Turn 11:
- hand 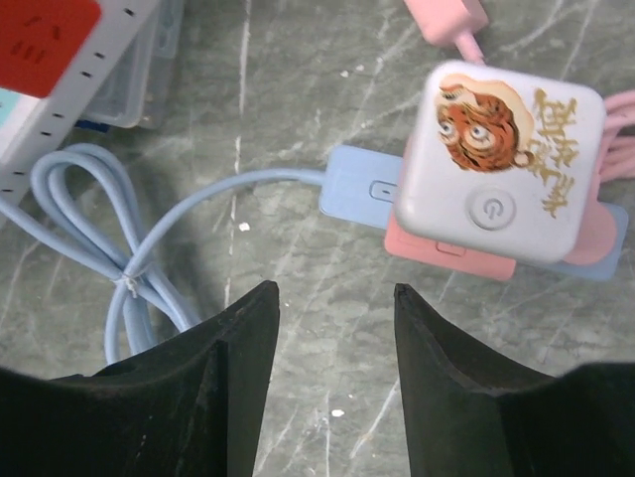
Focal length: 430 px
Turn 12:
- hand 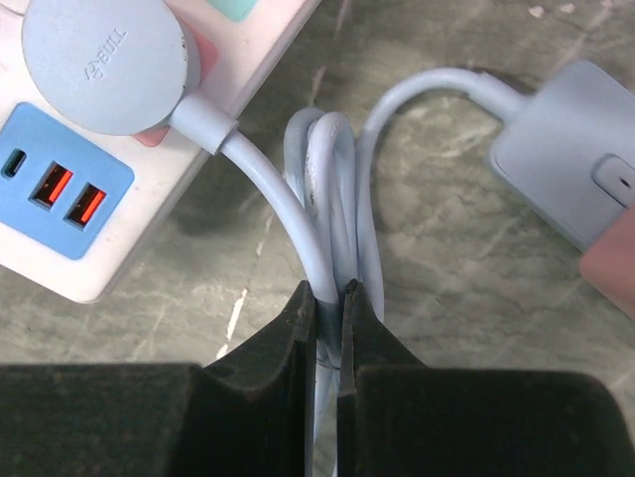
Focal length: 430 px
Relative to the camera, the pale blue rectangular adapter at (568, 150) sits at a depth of 140 mm.
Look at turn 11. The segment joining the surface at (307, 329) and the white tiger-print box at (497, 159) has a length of 199 mm.
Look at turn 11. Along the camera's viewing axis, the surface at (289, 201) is 293 mm out.
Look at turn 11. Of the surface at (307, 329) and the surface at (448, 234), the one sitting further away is the surface at (307, 329).
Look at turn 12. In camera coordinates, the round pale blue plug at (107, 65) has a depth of 102 mm.
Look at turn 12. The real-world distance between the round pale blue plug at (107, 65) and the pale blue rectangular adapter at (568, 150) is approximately 140 mm.
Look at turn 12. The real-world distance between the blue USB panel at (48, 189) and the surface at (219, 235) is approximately 71 mm.
